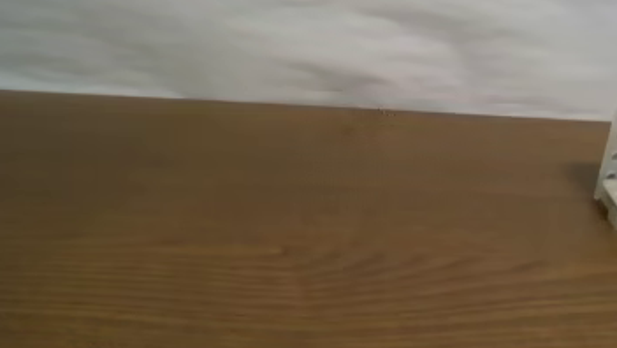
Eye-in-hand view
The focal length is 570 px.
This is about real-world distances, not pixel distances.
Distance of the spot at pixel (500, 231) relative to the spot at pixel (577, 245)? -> The distance is about 5.9 centimetres.
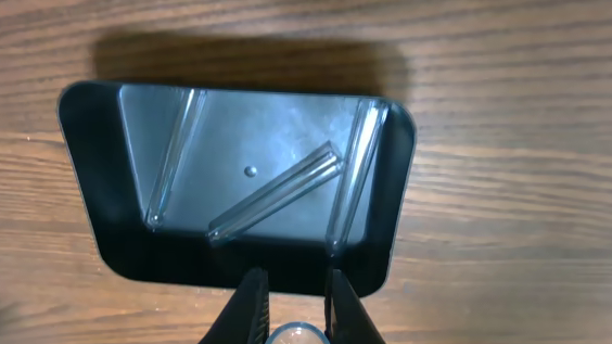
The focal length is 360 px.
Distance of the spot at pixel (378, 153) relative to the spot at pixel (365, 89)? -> The distance is about 4.1 centimetres.
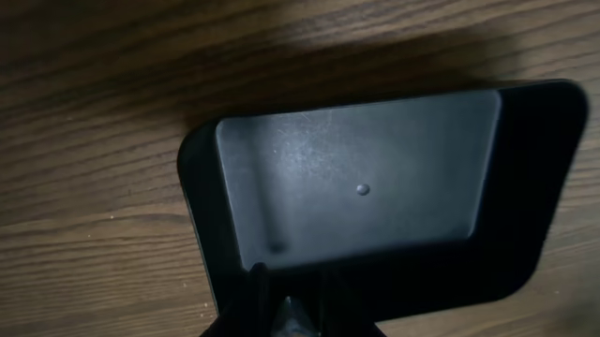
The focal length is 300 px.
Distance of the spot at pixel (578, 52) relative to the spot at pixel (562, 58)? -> The distance is about 1.0 centimetres.
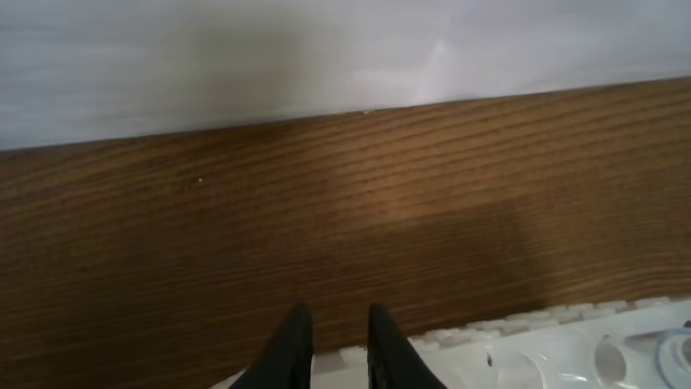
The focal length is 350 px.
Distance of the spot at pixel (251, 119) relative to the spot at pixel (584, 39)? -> The distance is about 22.2 centimetres.
